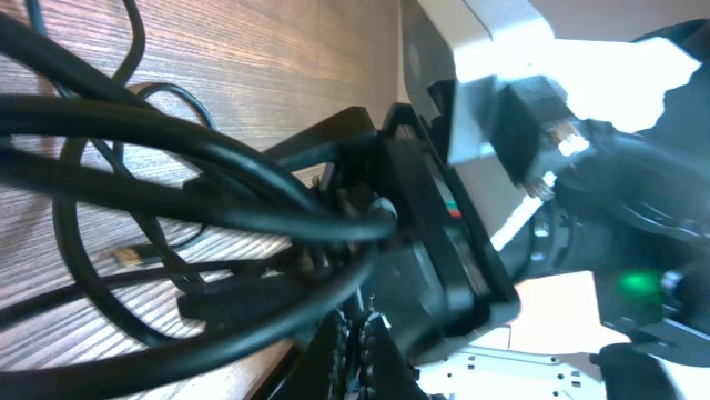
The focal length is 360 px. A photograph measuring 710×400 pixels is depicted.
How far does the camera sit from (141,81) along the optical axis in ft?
0.78

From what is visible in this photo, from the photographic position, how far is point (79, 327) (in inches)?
8.37

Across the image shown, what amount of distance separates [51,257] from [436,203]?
210mm

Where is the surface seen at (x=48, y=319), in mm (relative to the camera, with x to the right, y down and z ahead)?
(-169, 65, 196)

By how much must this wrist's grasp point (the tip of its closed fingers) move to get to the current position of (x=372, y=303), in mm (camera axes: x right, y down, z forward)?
(6, -4, 10)

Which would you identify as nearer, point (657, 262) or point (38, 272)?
point (657, 262)

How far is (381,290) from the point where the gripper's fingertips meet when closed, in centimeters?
1.5

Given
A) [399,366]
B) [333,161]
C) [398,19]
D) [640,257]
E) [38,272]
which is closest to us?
[399,366]

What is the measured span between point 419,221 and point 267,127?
302mm

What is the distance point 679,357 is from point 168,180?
32.3 centimetres

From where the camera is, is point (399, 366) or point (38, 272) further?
point (38, 272)

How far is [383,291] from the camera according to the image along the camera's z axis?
105 mm

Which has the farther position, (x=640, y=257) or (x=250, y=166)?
(x=640, y=257)

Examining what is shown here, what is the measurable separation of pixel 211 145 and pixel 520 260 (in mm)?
133

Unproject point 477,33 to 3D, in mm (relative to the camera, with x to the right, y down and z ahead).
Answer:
(28, -38, 81)

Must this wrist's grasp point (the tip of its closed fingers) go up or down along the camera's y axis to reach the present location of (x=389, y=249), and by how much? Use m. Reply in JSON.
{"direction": "up", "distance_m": 0.019}

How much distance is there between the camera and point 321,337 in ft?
0.25

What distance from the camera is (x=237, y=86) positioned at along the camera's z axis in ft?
1.09

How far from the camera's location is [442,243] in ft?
0.37

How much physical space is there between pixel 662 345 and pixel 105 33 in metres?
0.34

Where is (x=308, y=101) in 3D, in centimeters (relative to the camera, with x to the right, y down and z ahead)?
(-6.1, -12.9, 46.7)

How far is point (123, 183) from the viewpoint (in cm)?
6.7

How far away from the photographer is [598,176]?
13.8 centimetres

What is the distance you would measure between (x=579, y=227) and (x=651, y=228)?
0.082 feet

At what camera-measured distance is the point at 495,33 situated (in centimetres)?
8.0

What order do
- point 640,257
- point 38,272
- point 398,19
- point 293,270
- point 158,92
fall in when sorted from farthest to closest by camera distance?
point 398,19 → point 158,92 → point 38,272 → point 640,257 → point 293,270

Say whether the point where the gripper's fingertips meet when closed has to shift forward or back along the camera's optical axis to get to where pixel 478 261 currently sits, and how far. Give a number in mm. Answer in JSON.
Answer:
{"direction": "forward", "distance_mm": 21}
